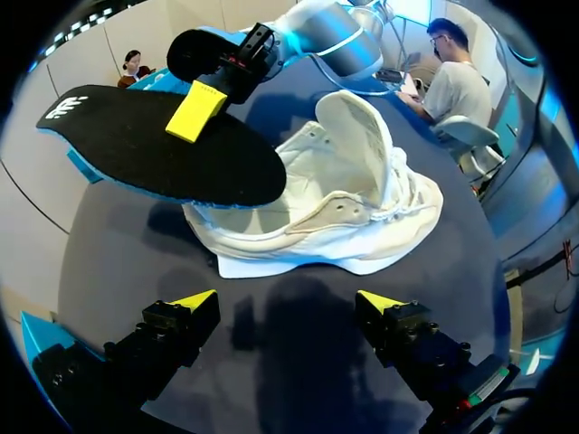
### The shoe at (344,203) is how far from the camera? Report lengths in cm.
~11.5 centimeters.

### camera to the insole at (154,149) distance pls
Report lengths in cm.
~8.0 centimeters.

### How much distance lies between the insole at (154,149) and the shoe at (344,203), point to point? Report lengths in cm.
~11.7 centimeters.

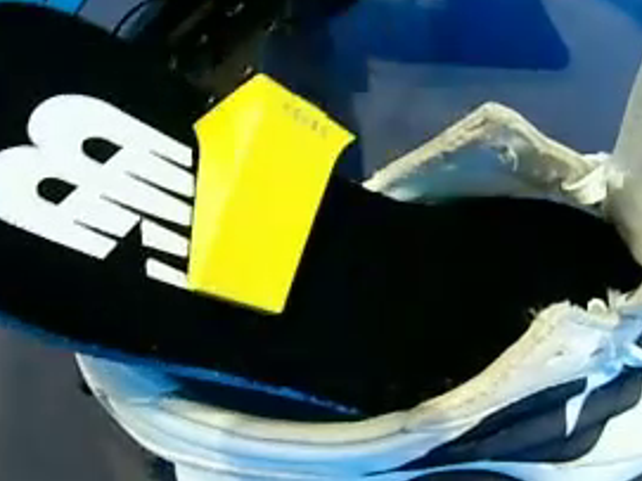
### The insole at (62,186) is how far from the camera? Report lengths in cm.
~6.9 centimeters.

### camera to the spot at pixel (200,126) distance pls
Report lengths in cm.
~9.3 centimeters.

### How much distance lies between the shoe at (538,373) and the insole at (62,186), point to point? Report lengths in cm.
~10.2 centimeters.

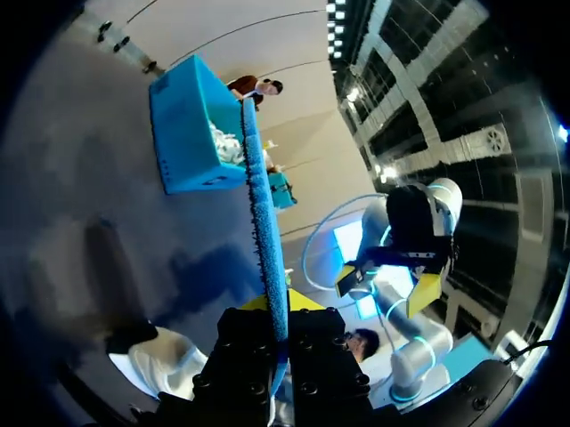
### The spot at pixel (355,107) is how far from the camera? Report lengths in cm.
~512.3 centimeters.

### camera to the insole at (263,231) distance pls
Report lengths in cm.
~5.9 centimeters.

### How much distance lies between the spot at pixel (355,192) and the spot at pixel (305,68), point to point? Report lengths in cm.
~171.3 centimeters.

